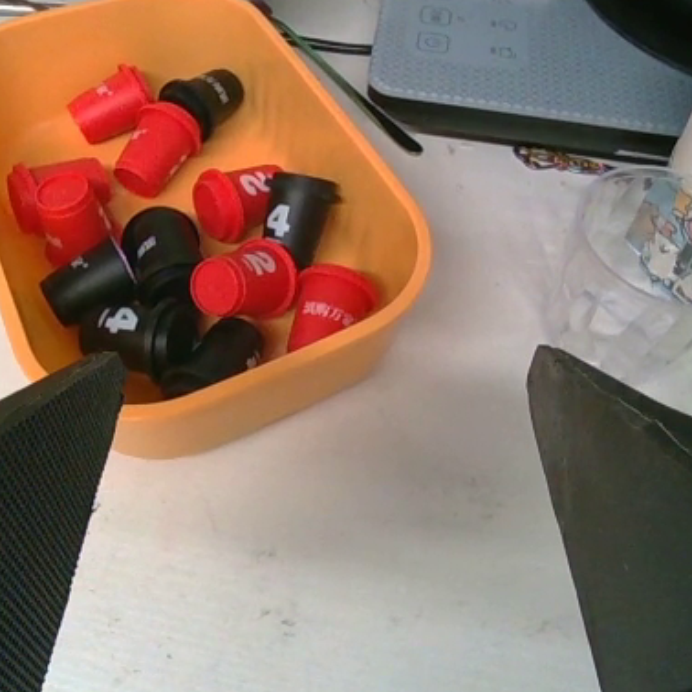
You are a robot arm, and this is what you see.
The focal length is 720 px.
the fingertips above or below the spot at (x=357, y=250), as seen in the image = below
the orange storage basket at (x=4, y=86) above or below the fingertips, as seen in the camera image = above
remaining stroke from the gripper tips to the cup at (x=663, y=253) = 138 mm
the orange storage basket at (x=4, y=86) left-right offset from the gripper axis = 161 mm to the left
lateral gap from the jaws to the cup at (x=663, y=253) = 159 mm to the right
